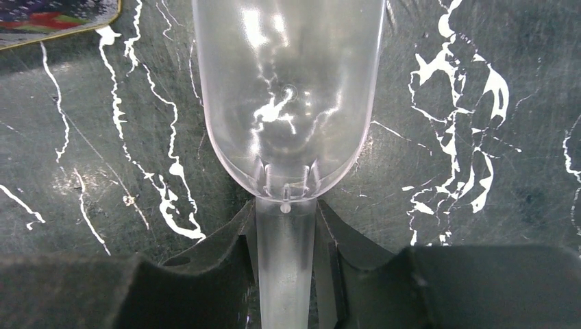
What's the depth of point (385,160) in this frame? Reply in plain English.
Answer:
Seen from the camera, point (385,160) lies at a depth of 15.9 centimetres.
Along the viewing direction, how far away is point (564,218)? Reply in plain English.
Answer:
The depth of point (564,218) is 17.7 centimetres.
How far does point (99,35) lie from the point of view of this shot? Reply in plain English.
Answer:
From where the picture was taken, point (99,35) is about 13.3 centimetres away.
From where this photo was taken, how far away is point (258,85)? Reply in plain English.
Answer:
The camera depth at point (258,85) is 12.2 centimetres.
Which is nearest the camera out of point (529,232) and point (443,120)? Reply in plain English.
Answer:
Depth-wise, of point (529,232) and point (443,120), the nearer is point (443,120).
